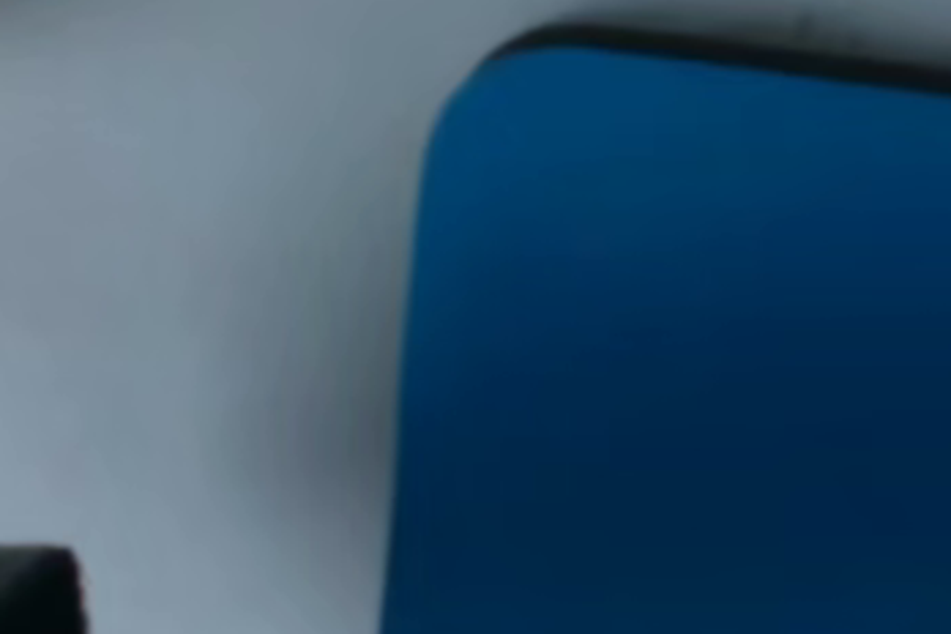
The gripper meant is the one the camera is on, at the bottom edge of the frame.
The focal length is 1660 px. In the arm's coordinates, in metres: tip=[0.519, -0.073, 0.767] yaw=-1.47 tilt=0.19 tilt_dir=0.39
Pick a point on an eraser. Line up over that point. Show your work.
Eraser: at (747, 441)
Spot straight below the gripper: (651, 499)
Gap right in the picture: about 0.008 m
Gap up in the picture: about 0.005 m
Picture right, in the arm's axes = (cos(yaw), sin(yaw)) = (cos(-1.47), sin(-1.47)) = (0.101, -0.995)
Picture up, in the arm's axes = (-sin(yaw), cos(yaw)) = (0.995, 0.101)
Move = gap right * picture right + gap up * picture up = 0.008 * (0.101, -0.995) + 0.005 * (0.995, 0.101) = (0.006, -0.007) m
New position = tip + move = (0.519, -0.073) + (0.006, -0.007) = (0.525, -0.080) m
Length of the move = sqrt(0.006^2 + (-0.007)^2) = 0.009 m
Lined up before moving (within 0.02 m)? 0.009 < 0.02, so yes
